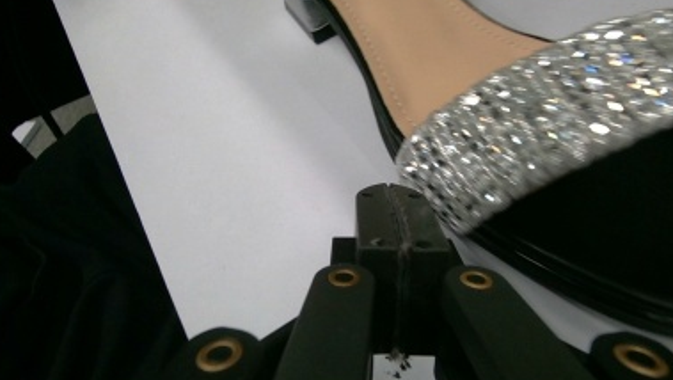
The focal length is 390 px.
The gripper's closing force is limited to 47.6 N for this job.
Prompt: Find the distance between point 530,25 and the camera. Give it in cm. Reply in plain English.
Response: The depth at point 530,25 is 16.5 centimetres.

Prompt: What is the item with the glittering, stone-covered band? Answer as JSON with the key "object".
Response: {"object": "sandal"}

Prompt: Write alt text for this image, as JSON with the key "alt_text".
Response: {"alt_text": "Black gripper beside a glittery footwear item on a pale surface"}

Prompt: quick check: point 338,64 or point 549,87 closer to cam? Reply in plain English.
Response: When point 338,64 and point 549,87 are compared by distance to the camera, the closer is point 549,87.

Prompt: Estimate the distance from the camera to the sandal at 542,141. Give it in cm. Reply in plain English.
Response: Along the camera's viewing axis, the sandal at 542,141 is 9.4 centimetres out.

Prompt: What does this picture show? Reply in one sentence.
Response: A black robotic gripper with closed jaws is next to a sandal with a sparkly silver strap on a white surface.

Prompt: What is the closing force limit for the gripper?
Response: The closing force limit is 47.6 N.

